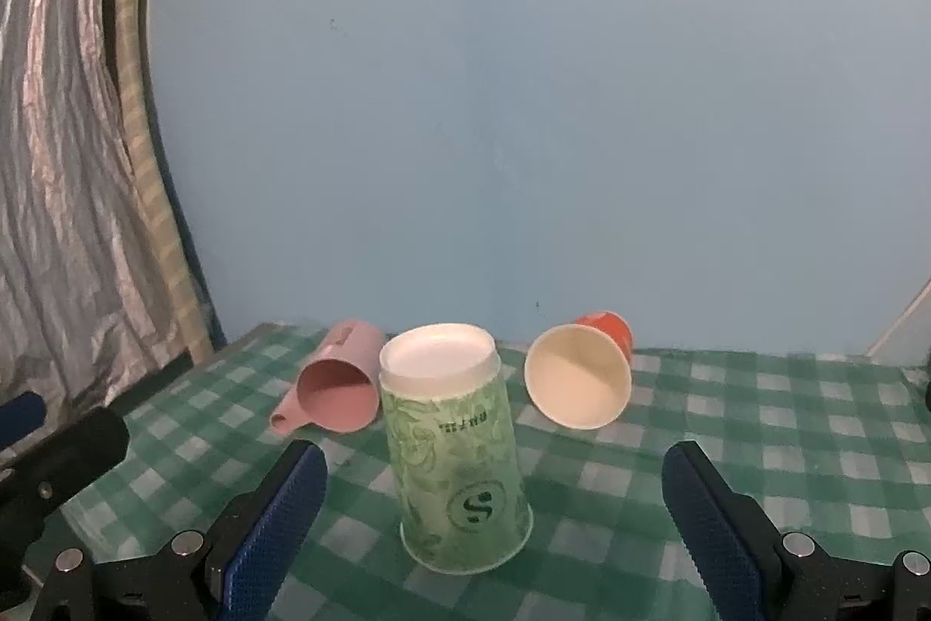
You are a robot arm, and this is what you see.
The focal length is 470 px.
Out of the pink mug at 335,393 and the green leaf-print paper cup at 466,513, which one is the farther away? The pink mug.
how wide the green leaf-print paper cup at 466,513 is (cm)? 6.6 centimetres.
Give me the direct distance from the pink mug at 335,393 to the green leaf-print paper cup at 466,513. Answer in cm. 23.2 centimetres.
